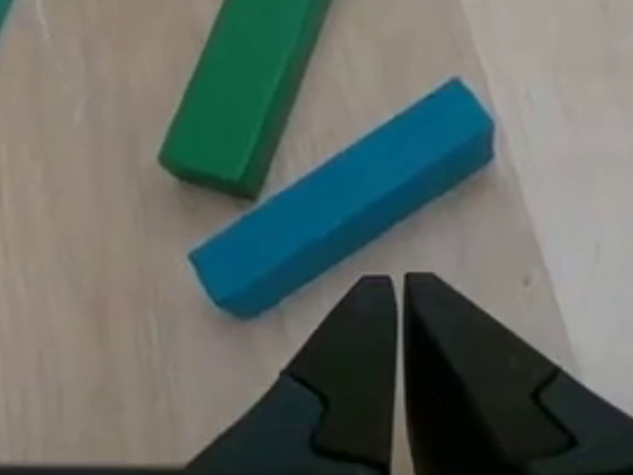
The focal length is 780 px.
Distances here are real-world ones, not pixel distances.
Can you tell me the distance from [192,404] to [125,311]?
2.9cm

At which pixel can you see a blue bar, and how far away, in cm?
(345, 196), 16.9 cm

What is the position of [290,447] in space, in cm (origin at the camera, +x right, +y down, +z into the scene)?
(-0.2, 1.6, 6.3)

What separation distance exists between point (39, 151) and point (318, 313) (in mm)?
92

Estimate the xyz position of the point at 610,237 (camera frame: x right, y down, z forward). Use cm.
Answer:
(6.7, 0.0, 17.7)

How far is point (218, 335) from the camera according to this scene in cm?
19.0

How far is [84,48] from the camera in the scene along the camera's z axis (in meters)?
0.220

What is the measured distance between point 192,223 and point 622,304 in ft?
0.341

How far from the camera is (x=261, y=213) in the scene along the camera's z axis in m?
0.171

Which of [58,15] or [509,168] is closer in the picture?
[509,168]

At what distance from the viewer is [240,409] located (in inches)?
7.25

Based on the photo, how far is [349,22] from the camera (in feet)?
0.671

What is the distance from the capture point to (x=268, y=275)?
0.558 ft

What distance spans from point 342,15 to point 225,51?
0.034 metres

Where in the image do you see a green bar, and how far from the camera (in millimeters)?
(256, 53), 192 millimeters

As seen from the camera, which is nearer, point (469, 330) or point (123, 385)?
point (469, 330)

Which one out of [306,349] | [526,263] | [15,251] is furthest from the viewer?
[15,251]

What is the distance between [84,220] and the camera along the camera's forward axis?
20.5 centimetres

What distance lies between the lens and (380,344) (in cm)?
8.3
